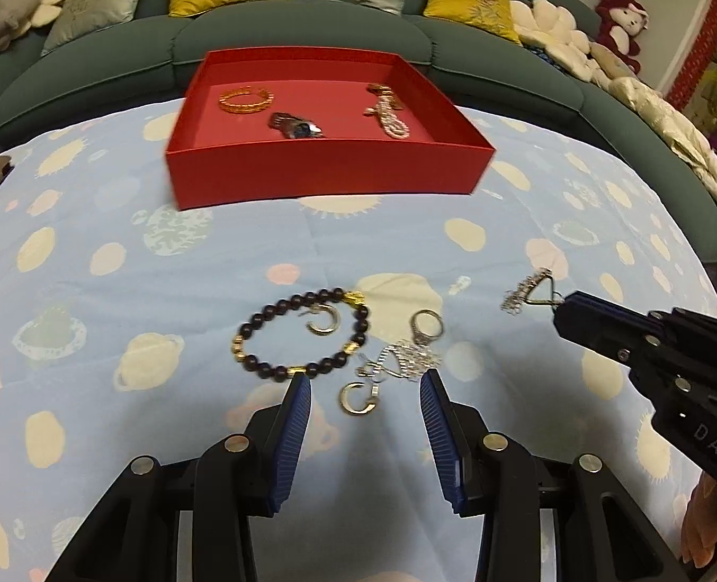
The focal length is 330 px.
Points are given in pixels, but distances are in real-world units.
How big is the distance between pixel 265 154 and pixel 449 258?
0.462ft

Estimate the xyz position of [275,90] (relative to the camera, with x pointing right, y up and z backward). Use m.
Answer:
(-0.098, 0.235, -0.323)

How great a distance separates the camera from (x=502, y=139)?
13.95 inches

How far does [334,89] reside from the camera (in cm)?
34.4

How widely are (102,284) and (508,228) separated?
307 millimetres

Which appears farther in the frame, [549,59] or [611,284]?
[549,59]

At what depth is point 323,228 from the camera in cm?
21.5

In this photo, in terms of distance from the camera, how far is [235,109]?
0.280 metres

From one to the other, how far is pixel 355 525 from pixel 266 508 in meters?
0.083

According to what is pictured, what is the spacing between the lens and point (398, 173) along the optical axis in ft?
0.752

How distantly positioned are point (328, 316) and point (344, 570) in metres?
0.134

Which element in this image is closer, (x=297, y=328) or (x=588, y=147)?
(x=297, y=328)

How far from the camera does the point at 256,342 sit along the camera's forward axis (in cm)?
16.4

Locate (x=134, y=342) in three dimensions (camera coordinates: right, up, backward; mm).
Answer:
(-124, -27, -149)

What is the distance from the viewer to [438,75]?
0.790 m

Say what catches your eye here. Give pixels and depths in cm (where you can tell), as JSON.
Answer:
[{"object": "silver ring", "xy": [427, 326]}, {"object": "red box", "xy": [323, 172], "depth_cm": 21.3}, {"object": "dark bead bracelet", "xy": [297, 334]}, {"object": "gold bracelet", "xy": [247, 99]}, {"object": "dark watch", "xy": [295, 126], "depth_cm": 25.7}, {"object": "sparkly silver pendant", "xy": [408, 360], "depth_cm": 17.3}]

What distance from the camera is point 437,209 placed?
0.247m

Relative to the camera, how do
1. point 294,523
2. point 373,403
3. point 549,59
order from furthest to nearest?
point 549,59 > point 373,403 > point 294,523
